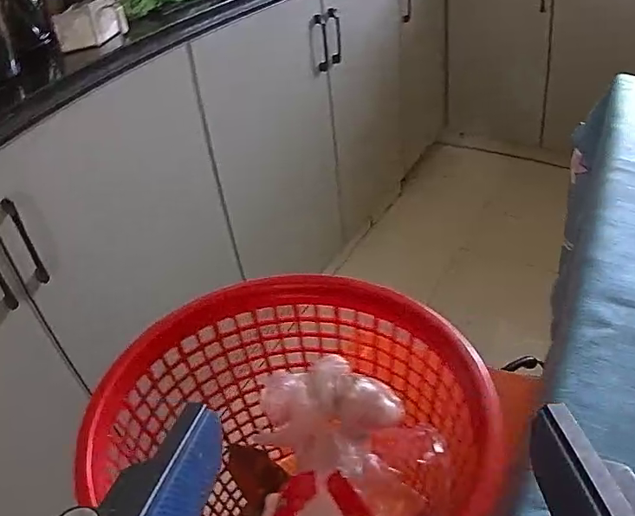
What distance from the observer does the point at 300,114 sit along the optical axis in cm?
107.7

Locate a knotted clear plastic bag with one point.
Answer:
(334,411)

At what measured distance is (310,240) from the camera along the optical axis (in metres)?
1.258

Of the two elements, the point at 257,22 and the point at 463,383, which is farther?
the point at 257,22

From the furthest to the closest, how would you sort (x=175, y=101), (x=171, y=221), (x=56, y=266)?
(x=171, y=221)
(x=175, y=101)
(x=56, y=266)

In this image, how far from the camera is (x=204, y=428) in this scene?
10.9 cm

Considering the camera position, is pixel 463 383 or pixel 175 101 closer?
pixel 463 383

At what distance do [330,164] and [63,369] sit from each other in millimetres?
775

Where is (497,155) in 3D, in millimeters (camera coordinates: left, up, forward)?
(-643, 375, 1821)

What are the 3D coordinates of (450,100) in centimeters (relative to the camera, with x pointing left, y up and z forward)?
(-46.7, 57.0, 181.9)

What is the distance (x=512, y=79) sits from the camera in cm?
163.5

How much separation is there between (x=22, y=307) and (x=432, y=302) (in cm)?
95.8

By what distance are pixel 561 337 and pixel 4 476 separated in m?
0.740

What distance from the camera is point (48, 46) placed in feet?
2.338

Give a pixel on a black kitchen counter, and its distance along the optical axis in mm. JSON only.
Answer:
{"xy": [105, 61], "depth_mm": 632}

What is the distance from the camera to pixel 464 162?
1799mm

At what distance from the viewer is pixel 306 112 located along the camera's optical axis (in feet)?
3.600

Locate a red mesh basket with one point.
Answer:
(174, 381)

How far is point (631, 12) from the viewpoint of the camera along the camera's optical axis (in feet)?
4.187

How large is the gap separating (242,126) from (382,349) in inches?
27.68
